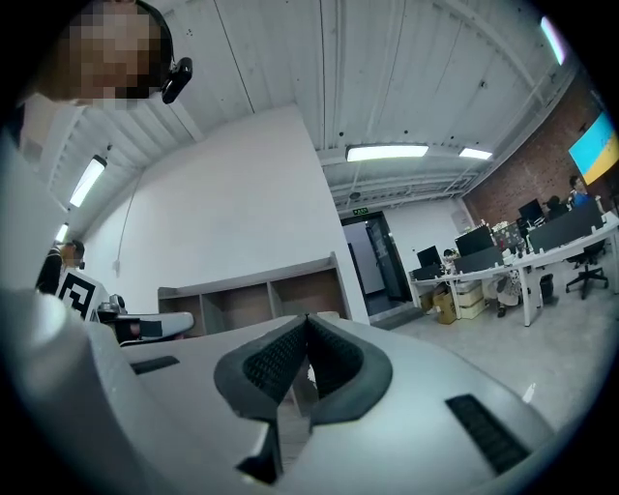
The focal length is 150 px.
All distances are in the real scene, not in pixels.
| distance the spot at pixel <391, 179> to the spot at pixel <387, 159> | 51.9 cm |
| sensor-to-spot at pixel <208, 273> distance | 67.0 cm |
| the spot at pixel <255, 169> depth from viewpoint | 85.7 cm |
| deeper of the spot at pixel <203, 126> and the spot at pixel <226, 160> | The spot at pixel <203, 126> |
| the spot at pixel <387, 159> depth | 213.2 cm |
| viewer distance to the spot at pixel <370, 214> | 377.6 cm |
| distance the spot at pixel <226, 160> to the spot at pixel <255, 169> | 31.9 cm |
